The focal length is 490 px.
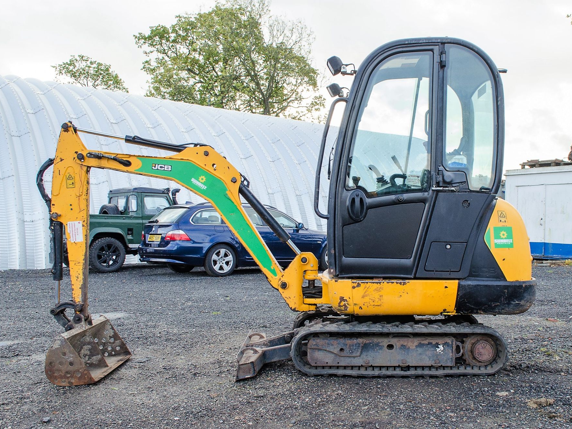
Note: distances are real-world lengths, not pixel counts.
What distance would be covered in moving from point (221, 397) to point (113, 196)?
424 inches

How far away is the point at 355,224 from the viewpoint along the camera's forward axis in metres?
4.04

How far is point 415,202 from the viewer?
13.0 feet

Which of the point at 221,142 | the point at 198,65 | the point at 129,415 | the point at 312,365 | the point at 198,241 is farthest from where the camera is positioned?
the point at 198,65

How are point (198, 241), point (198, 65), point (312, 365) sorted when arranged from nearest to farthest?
1. point (312, 365)
2. point (198, 241)
3. point (198, 65)

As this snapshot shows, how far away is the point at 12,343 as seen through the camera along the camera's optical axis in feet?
17.6

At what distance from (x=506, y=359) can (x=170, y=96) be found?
36622 millimetres

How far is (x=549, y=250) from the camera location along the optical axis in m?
13.9

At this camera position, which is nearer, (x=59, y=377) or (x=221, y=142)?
(x=59, y=377)

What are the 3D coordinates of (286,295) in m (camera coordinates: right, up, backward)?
(0.01, -0.73, -4.40)

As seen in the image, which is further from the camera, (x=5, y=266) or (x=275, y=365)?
(x=5, y=266)

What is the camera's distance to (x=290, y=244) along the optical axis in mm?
4719

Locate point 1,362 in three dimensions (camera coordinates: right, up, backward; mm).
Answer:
(-2705, -1405, -4682)

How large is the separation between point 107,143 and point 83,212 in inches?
483

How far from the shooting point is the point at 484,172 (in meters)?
3.97

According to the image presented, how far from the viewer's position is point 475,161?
3958mm

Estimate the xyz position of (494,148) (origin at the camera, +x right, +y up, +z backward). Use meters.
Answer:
(1.71, 0.54, -3.97)

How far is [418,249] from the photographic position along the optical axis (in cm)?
396

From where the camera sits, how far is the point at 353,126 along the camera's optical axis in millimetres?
4004

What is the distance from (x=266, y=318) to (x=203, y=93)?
3353 centimetres

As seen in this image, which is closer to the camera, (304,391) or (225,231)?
(304,391)

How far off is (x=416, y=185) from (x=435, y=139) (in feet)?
1.30

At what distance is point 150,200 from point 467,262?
10604mm
